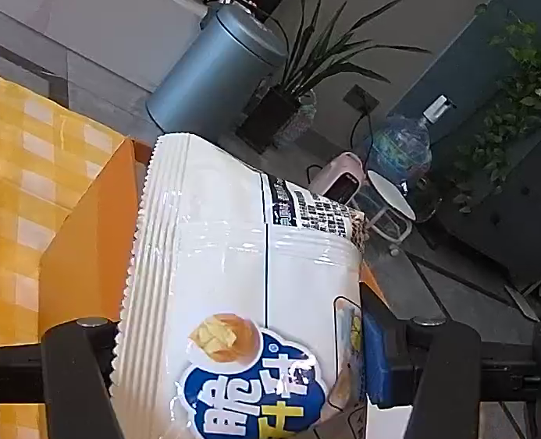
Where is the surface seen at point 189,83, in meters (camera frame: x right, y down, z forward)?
(-0.229, -0.380, 1.604)

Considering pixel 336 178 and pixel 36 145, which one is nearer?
pixel 36 145

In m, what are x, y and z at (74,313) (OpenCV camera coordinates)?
(-0.104, 0.051, 0.297)

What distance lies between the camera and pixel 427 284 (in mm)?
2296

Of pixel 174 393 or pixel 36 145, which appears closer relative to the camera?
pixel 174 393

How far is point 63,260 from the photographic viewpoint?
0.337 meters

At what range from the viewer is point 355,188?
187.1 centimetres

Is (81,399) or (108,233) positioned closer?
(81,399)

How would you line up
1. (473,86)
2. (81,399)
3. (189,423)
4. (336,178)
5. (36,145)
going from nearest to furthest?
(81,399)
(189,423)
(36,145)
(336,178)
(473,86)

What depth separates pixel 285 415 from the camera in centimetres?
10.5

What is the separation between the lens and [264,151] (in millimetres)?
2065

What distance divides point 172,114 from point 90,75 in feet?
0.870

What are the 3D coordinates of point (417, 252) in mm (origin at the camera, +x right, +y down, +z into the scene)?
(640, 150, 2507)

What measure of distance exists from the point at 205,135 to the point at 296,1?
67.6 cm

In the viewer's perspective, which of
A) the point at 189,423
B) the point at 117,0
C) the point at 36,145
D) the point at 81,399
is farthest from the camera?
the point at 117,0

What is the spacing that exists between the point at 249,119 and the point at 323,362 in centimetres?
195.0

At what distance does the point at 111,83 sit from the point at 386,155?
3.866ft

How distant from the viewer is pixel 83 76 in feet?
5.053

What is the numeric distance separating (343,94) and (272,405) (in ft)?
7.638

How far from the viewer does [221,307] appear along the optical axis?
0.113m

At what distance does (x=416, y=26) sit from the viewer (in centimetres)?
221.7

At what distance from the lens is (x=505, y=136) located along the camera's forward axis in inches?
99.02

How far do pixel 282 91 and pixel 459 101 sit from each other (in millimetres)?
984
